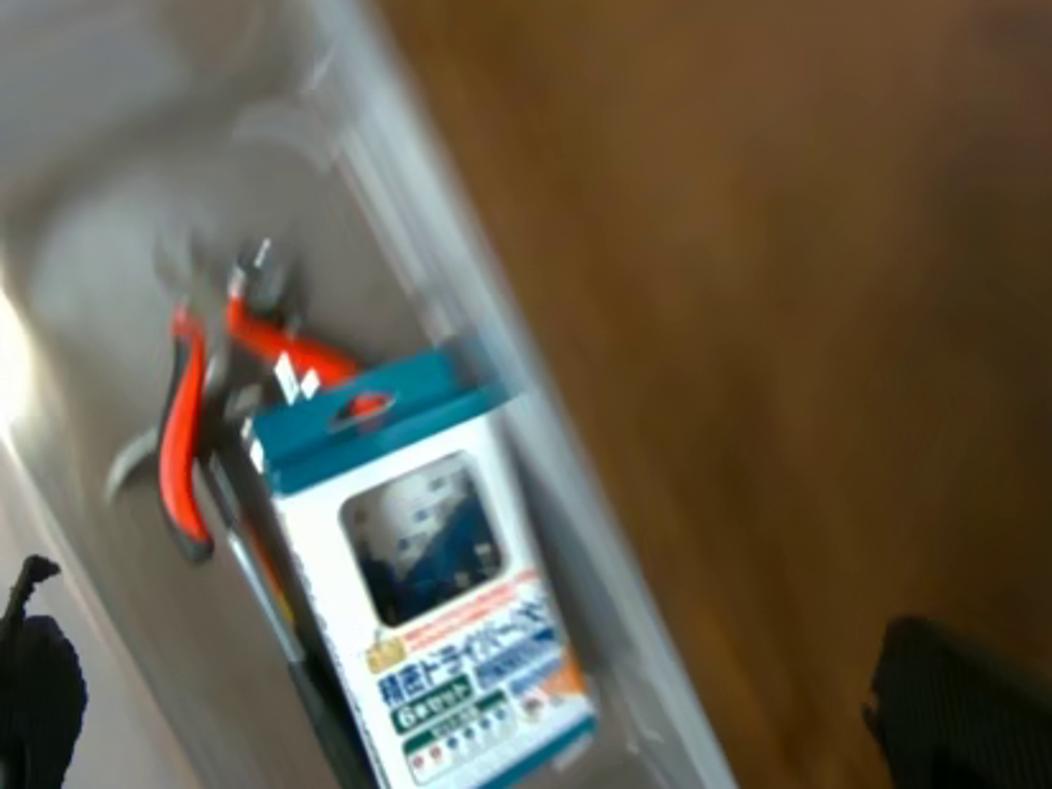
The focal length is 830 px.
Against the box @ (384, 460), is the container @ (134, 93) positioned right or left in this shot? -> Left.
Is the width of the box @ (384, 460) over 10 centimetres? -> No.
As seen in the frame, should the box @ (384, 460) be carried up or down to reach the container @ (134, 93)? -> Up.
